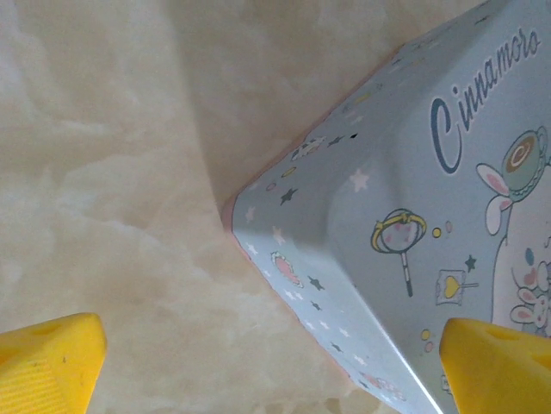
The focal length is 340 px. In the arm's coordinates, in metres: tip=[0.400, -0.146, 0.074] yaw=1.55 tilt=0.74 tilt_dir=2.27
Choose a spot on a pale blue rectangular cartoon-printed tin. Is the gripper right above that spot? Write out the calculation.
Pale blue rectangular cartoon-printed tin: at (402, 222)
Going straight down, the gripper lands at: (197, 288)
Gap right in the image ≈ 0.032 m
Gap up in the image ≈ 0.030 m
Image right, in the arm's axes = (cos(yaw), sin(yaw)) = (cos(1.55), sin(1.55)) = (0.021, 1.000)
Image up, in the arm's axes = (-sin(yaw), cos(yaw)) = (-1.000, 0.021)
Move = gap right · image right + gap up · image up = 0.032 · (0.021, 1.000) + 0.030 · (-1.000, 0.021) = (-0.029, 0.033) m
New position = tip + move = (0.400, -0.146) + (-0.029, 0.033) = (0.371, -0.113) m
Length of the move = √((-0.029)² + 0.033²) = 0.044 m
Lined up (within 0.02 m)? 0.044 ≥ 0.02, so no
